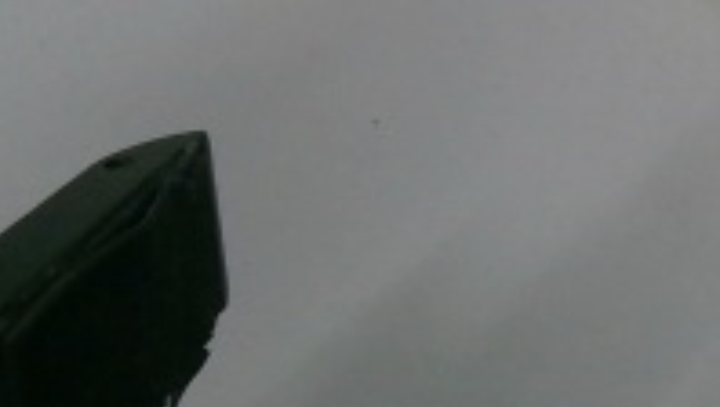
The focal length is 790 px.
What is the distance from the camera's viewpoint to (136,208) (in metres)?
0.080

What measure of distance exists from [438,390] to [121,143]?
0.254ft

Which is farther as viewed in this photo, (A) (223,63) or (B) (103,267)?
(A) (223,63)

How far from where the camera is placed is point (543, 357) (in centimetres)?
13.1

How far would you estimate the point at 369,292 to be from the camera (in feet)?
0.463

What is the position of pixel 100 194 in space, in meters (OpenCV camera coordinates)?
(-0.024, -0.001, 0.080)

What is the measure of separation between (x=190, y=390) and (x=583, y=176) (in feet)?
0.252

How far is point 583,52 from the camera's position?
15.6 cm

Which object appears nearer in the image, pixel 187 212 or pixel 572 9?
pixel 187 212

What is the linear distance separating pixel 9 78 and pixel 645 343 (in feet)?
0.441

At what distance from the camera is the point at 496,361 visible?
0.435 ft

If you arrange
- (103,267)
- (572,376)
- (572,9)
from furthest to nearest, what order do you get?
(572,9), (572,376), (103,267)

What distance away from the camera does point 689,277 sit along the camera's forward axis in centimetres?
13.3

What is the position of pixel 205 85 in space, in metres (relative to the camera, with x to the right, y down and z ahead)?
(-0.030, -0.024, 0.165)

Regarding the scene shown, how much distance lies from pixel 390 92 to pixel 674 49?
0.059m

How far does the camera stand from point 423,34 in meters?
0.164

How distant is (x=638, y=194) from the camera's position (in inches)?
5.55

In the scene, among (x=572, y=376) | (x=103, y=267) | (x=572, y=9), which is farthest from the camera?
(x=572, y=9)

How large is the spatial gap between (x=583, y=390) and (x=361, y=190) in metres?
0.053

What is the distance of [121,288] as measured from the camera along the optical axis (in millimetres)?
77

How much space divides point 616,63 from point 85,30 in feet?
0.366

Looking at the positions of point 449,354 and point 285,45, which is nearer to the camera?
point 449,354

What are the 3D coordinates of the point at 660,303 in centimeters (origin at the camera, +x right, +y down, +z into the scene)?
(5.2, 1.8, 13.2)
